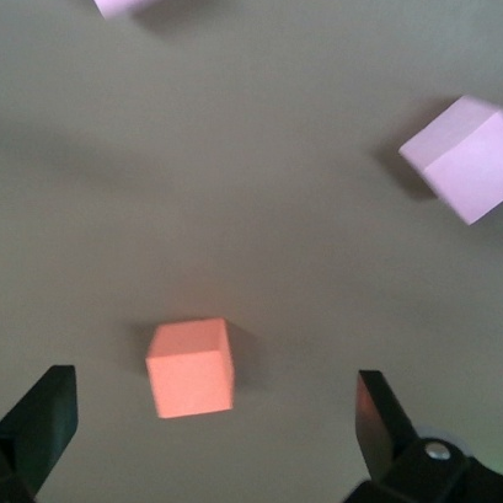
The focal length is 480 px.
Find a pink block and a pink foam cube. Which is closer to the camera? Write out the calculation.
Pink block: pixel (190, 360), depth ≈ 40.0 cm
Pink foam cube: pixel (471, 155), depth ≈ 33.4 cm
Comparison: 33.4 < 40.0
Closer to the camera: pink foam cube
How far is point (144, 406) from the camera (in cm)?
49.3
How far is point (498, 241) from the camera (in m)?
0.423
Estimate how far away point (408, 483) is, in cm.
9.0
